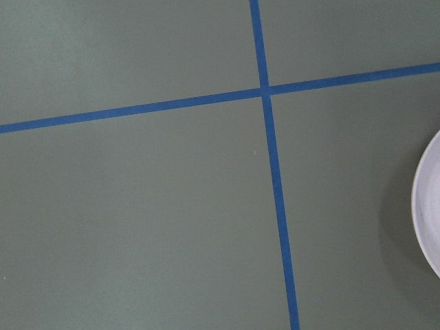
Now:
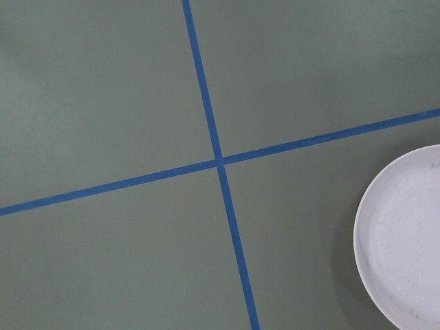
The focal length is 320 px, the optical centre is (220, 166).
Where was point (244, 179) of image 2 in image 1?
[291, 112]
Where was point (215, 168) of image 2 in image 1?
[260, 98]
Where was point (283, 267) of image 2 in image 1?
[325, 213]
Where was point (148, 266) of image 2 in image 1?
[177, 198]
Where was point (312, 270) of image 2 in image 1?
[357, 219]
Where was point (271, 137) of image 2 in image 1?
[327, 67]
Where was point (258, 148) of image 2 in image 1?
[311, 79]
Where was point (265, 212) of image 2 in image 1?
[311, 151]
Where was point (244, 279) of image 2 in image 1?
[280, 222]
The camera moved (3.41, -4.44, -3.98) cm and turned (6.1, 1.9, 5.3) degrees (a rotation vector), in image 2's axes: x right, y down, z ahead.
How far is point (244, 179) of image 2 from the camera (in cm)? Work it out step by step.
In image 1: (291, 112)
Lens distortion: small
Corrected for the turn = (291, 112) rotated by (-6.1, -1.9, -5.3) degrees = (275, 141)
Disparity in y = 141 - 179 = -38 px
Pixels from centre = 141 - 166 = -25 px
Depth = (focal length · move down - pixels from centre · move ahead) / disparity = (320 · (-4.44) - (-25) · (-3.98)) / (-38) = (-1420.8 - 99.5) / (-38) = -1520.3 / (-38) = 40.0 cm
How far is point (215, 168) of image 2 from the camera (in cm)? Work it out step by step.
In image 1: (260, 98)
Lens distortion: small
Corrected for the turn = (260, 98) rotated by (-6.1, -1.9, -5.3) degrees = (244, 130)
Disparity in y = 130 - 168 = -38 px
Pixels from centre = 130 - 166 = -36 px
Depth = (focal length · move down - pixels from centre · move ahead) / disparity = (320 · (-4.44) - (-36) · (-3.98)) / (-38) = (-1420.8 - 143.28) / (-38) = -1564.08 / (-38) = 41.2 cm
